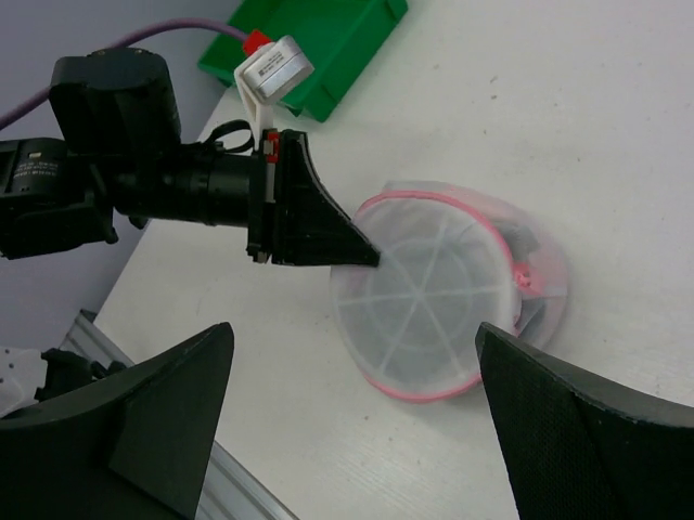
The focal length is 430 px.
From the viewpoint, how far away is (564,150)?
407 millimetres

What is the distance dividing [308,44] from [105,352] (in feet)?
2.051

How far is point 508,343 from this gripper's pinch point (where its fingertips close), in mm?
54

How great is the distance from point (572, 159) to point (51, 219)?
0.432m

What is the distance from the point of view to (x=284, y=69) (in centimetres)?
28.0

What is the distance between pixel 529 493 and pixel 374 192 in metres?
0.441

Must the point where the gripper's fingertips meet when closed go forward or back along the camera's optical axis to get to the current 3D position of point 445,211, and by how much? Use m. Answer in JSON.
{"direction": "forward", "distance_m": 0.169}

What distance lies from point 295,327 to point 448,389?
0.232m

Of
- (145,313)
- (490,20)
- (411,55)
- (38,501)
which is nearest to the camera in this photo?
(38,501)

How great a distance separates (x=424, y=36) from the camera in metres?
0.583

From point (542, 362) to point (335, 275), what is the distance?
28.1 centimetres

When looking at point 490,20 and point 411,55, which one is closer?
point 490,20

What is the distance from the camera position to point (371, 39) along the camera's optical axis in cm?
60.3

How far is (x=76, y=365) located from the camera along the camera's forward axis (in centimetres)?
52.0

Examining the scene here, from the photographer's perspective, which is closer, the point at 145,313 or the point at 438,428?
the point at 438,428

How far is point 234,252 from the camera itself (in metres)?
0.620

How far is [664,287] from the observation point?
1.057 ft

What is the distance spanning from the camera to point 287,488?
1.408ft

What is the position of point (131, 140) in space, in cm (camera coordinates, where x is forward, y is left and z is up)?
(27.2, 14.4, 8.1)

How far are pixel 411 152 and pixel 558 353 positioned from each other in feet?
0.934

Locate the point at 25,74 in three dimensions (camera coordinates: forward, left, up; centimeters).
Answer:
(64.1, 50.2, 29.3)

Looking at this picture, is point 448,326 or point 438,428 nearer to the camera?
point 448,326

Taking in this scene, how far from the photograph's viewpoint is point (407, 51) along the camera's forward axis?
588 mm

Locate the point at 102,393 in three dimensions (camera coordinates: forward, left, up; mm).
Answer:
(83, 50, -25)

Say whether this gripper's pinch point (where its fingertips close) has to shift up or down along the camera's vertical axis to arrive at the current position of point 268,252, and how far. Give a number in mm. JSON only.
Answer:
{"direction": "up", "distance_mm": 28}

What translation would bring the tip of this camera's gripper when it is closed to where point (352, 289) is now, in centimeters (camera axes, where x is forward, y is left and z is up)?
(22.1, 0.1, -0.2)

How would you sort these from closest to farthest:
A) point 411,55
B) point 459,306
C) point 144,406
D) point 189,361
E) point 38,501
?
point 38,501
point 144,406
point 189,361
point 459,306
point 411,55
